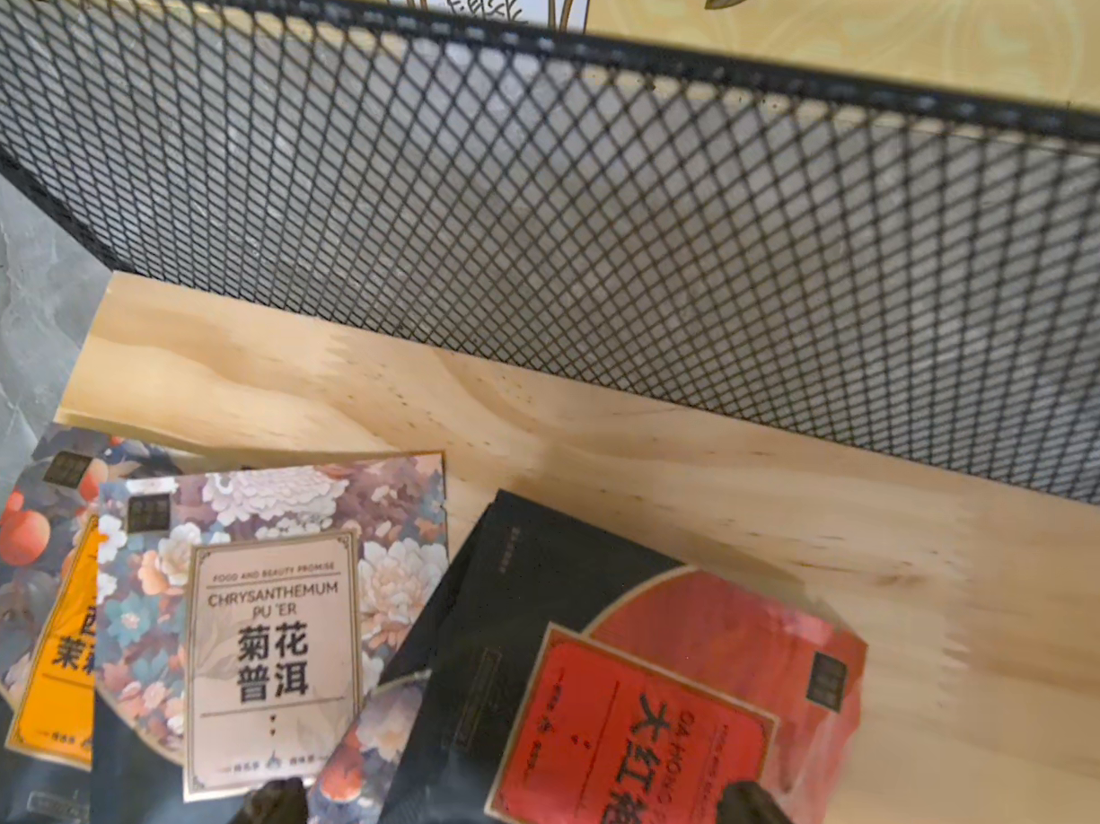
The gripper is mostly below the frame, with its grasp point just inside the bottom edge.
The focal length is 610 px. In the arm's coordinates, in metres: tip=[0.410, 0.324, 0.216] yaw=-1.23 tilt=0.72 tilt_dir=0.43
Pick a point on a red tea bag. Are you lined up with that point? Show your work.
Red tea bag: at (644, 749)
Where the gripper would land, going straight down: (514, 773)
Error right in the image ≈ 0.026 m
Error up in the image ≈ 0.006 m
Image right, in the arm's axes = (cos(yaw), sin(yaw)) = (cos(-1.23), sin(-1.23)) = (0.334, -0.942)
Image up, in the arm's axes = (-sin(yaw), cos(yaw)) = (0.942, 0.334)
Move = error right * image right + error up * image up = 0.026 * (0.334, -0.942) + 0.006 * (0.942, 0.334) = (0.014, -0.022) m
Target = tip + move = (0.410, 0.324) + (0.014, -0.022) = (0.424, 0.302) m
Distance to move = sqrt(0.014^2 + (-0.022)^2) = 0.026 m
Lined up (within 0.02 m)? 0.026 >= 0.02, so no
